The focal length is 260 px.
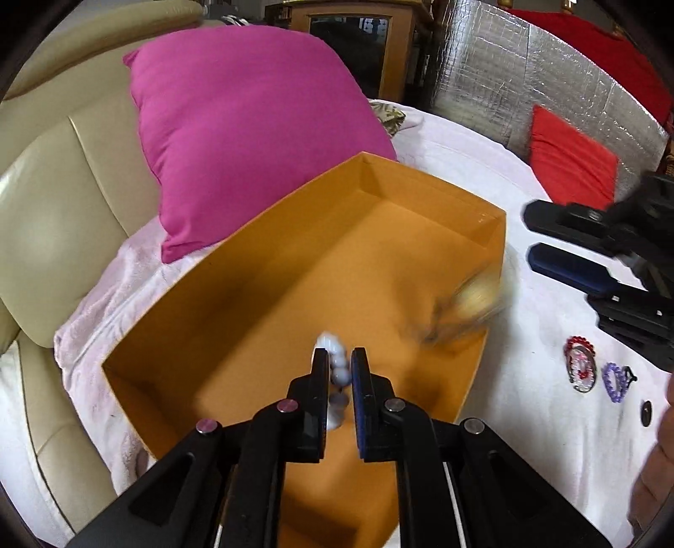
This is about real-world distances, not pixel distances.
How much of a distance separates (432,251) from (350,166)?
0.464 ft

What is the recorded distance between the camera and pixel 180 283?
0.16 meters

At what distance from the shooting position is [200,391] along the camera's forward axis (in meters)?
0.17

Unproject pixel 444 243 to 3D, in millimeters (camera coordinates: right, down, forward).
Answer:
(130, -56, 291)

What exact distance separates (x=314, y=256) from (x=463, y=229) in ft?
0.64

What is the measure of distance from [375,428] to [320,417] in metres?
0.02

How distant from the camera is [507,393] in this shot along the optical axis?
17.7cm

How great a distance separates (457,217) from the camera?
0.29 meters

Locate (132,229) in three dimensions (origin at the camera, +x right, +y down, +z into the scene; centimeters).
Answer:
(-26.4, -7.7, 25.0)

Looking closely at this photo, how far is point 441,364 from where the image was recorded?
0.633 ft

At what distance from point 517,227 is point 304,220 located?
1.201 feet

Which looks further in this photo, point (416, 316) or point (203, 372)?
point (416, 316)

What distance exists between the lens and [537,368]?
0.632 feet

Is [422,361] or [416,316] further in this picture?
[416,316]

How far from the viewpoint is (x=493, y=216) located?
25.6 centimetres

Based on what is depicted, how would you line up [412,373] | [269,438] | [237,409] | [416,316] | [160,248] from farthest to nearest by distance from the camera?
[160,248] > [416,316] > [412,373] > [237,409] > [269,438]

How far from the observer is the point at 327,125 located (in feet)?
0.91
